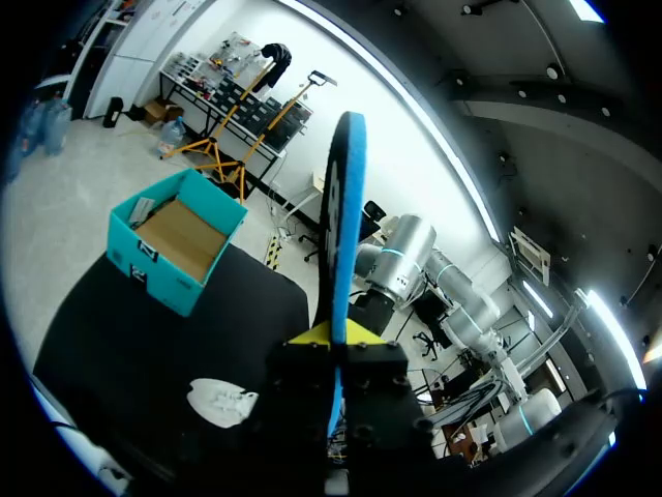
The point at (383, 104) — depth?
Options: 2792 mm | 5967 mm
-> 2792 mm
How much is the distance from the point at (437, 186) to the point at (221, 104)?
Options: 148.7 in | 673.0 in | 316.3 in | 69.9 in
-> 148.7 in
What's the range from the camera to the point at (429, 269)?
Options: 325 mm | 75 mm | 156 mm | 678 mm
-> 678 mm
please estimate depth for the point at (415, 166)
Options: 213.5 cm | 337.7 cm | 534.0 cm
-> 337.7 cm
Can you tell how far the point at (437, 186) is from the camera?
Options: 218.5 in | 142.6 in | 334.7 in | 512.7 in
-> 142.6 in
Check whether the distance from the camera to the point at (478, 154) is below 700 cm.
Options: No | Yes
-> Yes
